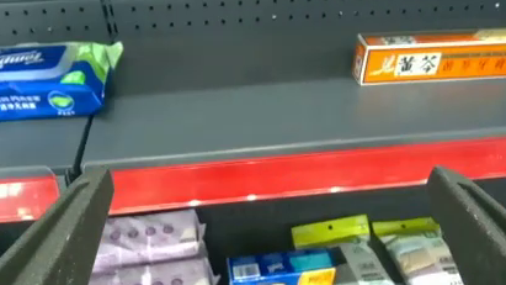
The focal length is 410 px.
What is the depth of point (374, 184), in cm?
39.6
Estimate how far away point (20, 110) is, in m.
0.422
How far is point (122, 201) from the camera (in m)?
0.382
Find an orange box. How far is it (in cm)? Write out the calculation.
Location: (443, 57)
Edges: (442, 33), (444, 80)
Apparent size = √((444 - 442)² + (80 - 33)²) = 47 px
True size ≈ 5.1 cm
Distance = focal length · true size / apparent size = 410 · 5.1 / 47 = 44.5 cm
